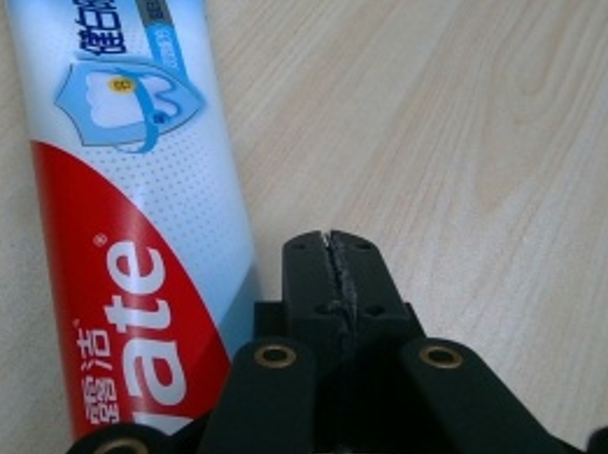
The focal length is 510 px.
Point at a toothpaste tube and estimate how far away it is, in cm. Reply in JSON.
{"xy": [150, 247], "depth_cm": 9.6}
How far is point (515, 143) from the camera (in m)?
0.164
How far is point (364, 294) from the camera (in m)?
0.083
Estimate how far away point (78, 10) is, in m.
0.124
